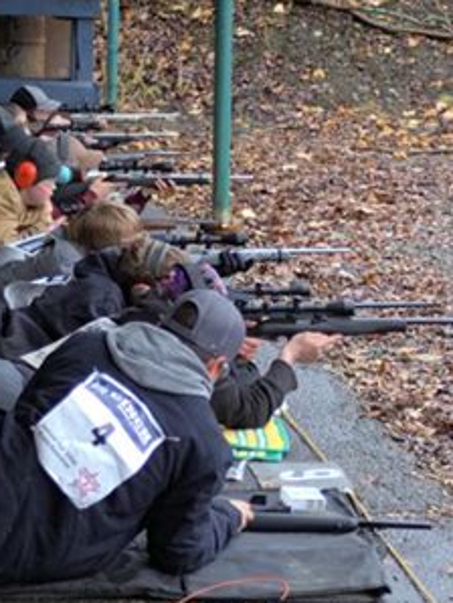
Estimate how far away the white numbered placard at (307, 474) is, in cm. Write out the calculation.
Edges: (252, 474), (348, 477)
Physical span ≈ 31.5 cm
Span in the image = √((348 - 252)² + (477 - 474)²) = 96 px
Focal length ≈ 1790 px
Distance from the camera = focal length × physical span / span in the image = 1790 × 31.5 / 96 = 587.3 cm
